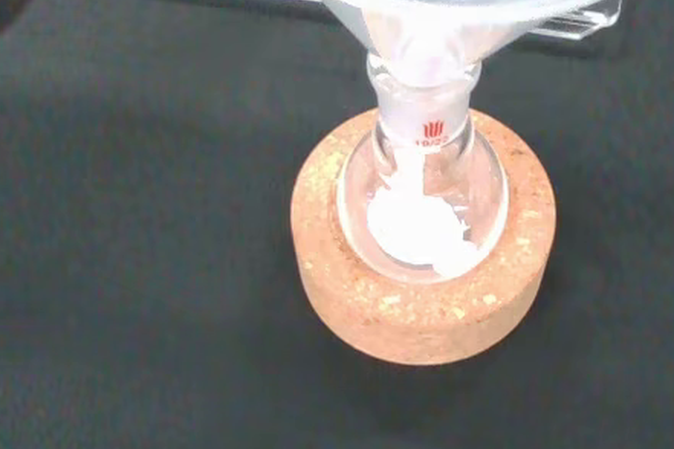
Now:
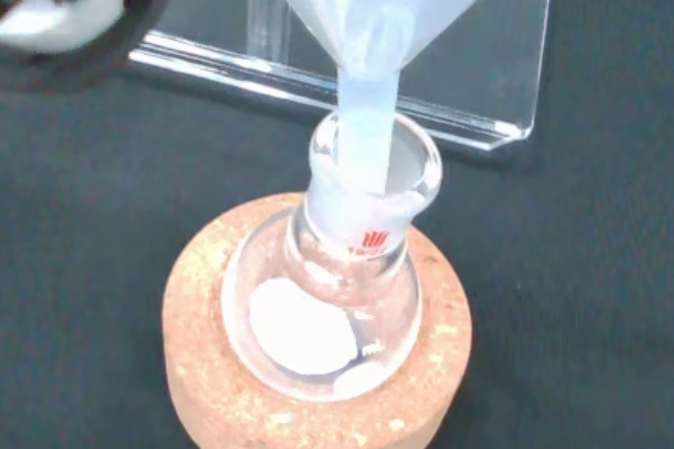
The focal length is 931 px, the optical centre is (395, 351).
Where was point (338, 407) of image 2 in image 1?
[440, 287]
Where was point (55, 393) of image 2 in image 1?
[213, 290]
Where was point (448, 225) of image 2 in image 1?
[535, 117]
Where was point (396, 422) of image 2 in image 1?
[489, 297]
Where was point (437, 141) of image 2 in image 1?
[528, 37]
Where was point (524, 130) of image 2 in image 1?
[611, 17]
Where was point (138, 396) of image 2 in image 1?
[278, 289]
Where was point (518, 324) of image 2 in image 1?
[606, 203]
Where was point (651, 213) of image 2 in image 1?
out of view
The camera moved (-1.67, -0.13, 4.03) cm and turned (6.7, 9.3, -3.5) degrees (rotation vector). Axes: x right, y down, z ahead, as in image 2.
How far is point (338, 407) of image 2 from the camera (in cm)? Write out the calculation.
In image 1: (440, 287)
Lens distortion: small
With the camera's turn undone = (440, 287) rotated by (-6.7, -9.3, 3.5) degrees = (289, 394)
Parallax in x = 289 - 338 = -49 px
Pixels from centre = 289 - 395 = -106 px
Depth = (focal length * move right - pixels from centre * move ahead) / parallax = (931 * (-1.67) - (-106) * 4.03) / (-49) = (-1554.77 - (-427.18)) / (-49) = -1127.59 / (-49) = 23.0 cm
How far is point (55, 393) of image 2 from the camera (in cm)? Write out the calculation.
In image 1: (213, 290)
Lens distortion: small
With the camera's turn undone = (213, 290) rotated by (-6.7, -9.3, 3.5) degrees = (51, 383)
Parallax in y = 383 - 393 = -10 px
Pixels from centre = 383 - 351 = 32 px
Depth = (focal length * move down - pixels from centre * move ahead) / parallax = (931 * (-0.13) - 32 * 4.03) / (-10) = (-121.03 - 128.96) / (-10) = -249.99 / (-10) = 25.0 cm
